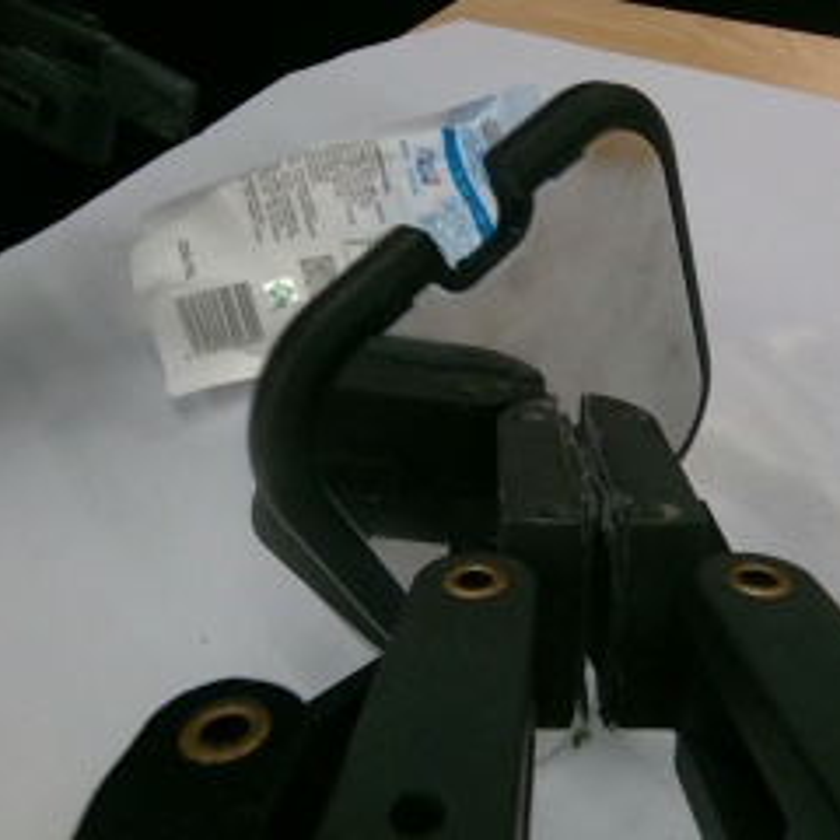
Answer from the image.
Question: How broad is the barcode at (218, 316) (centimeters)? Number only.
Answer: 2.9

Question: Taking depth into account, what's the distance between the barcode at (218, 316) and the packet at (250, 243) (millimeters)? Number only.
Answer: 36

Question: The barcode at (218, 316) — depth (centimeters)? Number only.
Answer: 32.3

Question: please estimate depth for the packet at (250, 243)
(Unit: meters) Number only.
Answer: 0.331

